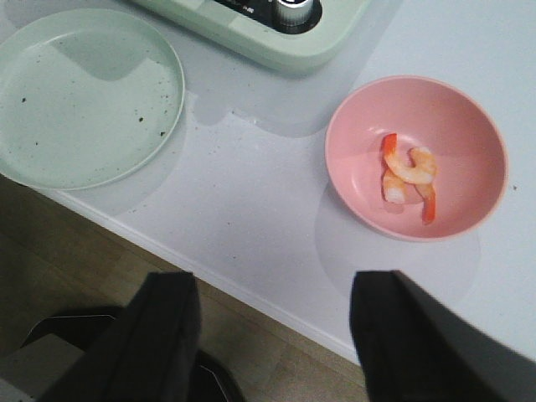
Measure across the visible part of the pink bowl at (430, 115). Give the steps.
Actual size ≈ 13.4 cm
Edges: (326, 158), (506, 158)
Size in pixels = 506 − 326 = 180 px
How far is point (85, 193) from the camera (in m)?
0.354
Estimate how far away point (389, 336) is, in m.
0.088
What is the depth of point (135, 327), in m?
0.090
